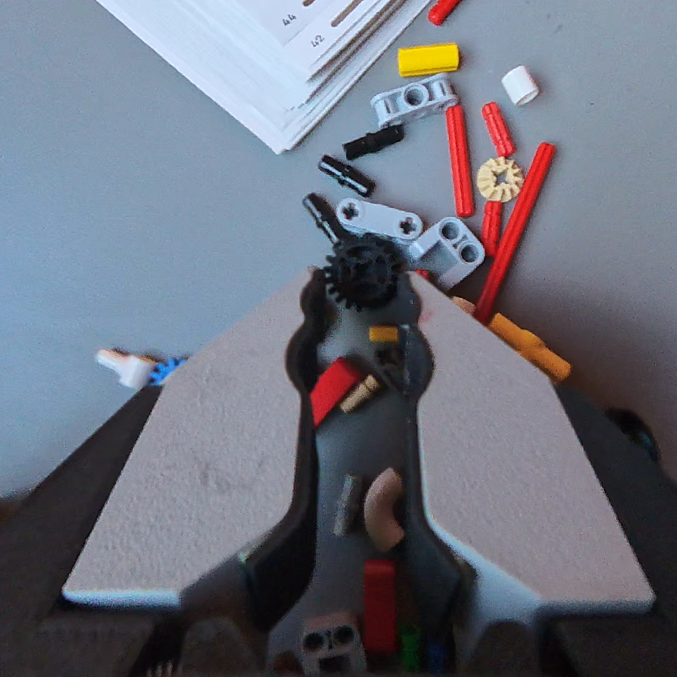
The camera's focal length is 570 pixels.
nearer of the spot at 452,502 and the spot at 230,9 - the spot at 452,502
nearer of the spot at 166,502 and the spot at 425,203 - the spot at 166,502
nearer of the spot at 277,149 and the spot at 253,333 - the spot at 253,333
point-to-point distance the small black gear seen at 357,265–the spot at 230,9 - 8.4 cm
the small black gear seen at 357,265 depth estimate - 14.9 cm
